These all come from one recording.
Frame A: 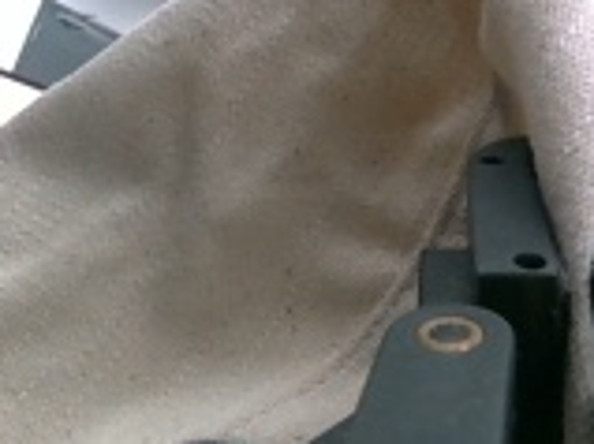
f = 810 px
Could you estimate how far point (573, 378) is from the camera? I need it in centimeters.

8.2 centimeters

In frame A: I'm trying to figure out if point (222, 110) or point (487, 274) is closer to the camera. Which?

point (487, 274)

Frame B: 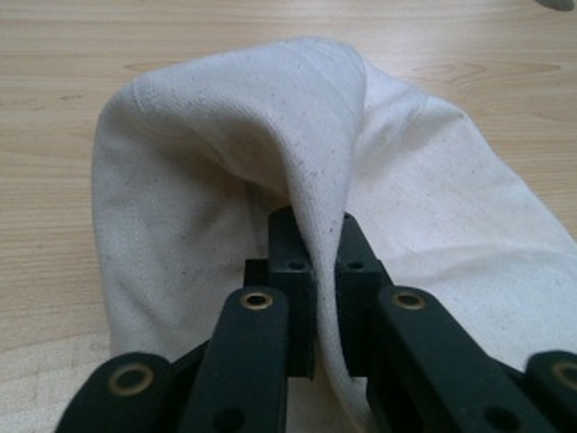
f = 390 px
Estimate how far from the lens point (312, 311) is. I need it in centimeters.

8.4 centimeters

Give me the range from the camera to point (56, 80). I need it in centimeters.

21.4 centimeters

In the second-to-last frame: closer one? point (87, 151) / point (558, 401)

point (558, 401)

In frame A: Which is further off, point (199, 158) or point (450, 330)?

point (199, 158)

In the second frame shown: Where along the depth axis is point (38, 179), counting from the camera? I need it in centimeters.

17.9 centimeters

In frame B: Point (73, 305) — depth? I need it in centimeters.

15.3 centimeters

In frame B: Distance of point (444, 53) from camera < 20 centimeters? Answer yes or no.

no

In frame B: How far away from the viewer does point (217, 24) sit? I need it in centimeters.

26.9 centimeters

